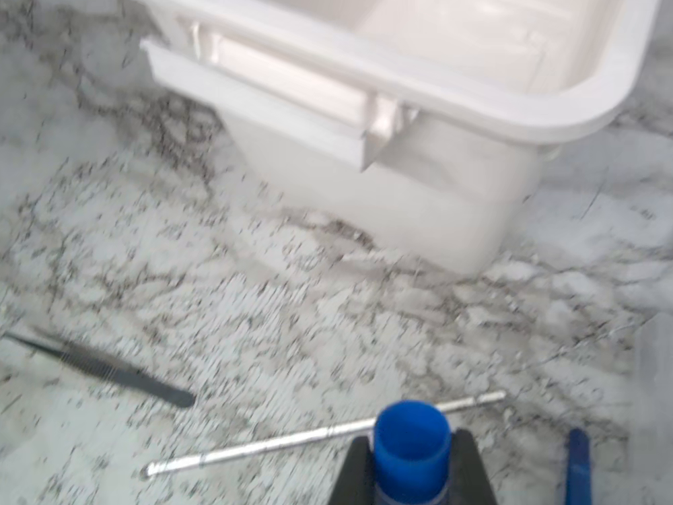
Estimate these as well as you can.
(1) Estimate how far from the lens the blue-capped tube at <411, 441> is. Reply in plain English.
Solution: From the lens, the blue-capped tube at <411, 441> is about 0.09 metres away.
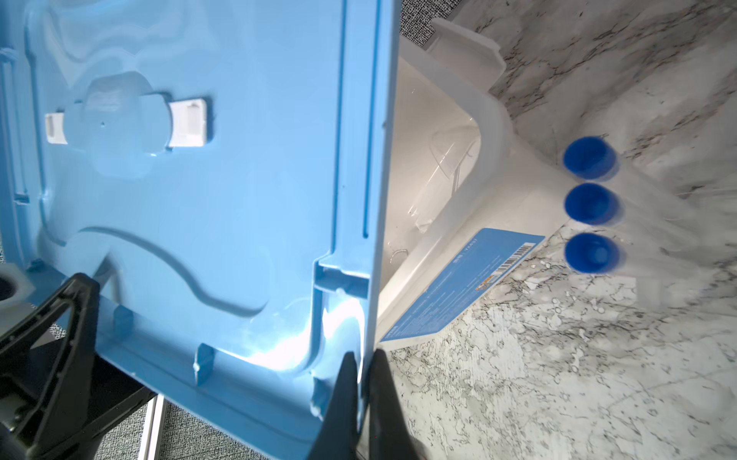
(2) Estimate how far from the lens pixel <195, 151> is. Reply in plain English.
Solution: From the lens, pixel <195, 151> is about 0.11 metres away.
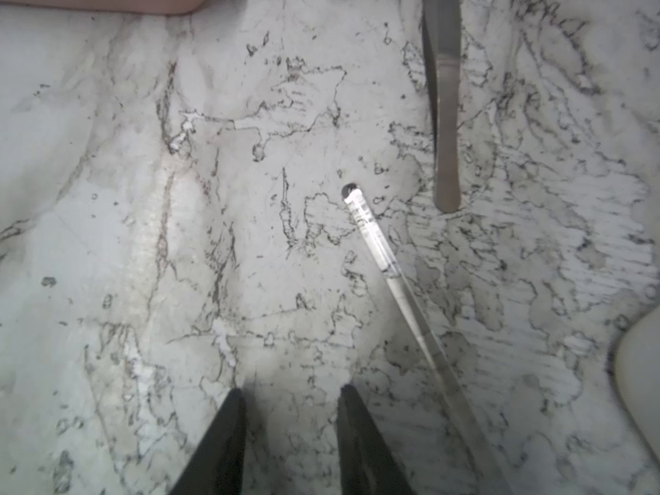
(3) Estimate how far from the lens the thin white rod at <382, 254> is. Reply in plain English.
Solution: From the lens, the thin white rod at <382, 254> is about 0.11 metres away.
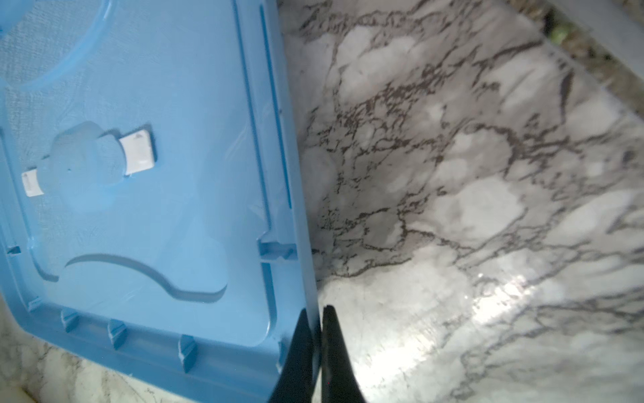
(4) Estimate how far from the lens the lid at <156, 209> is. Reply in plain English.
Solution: From the lens, the lid at <156, 209> is about 0.12 metres away.
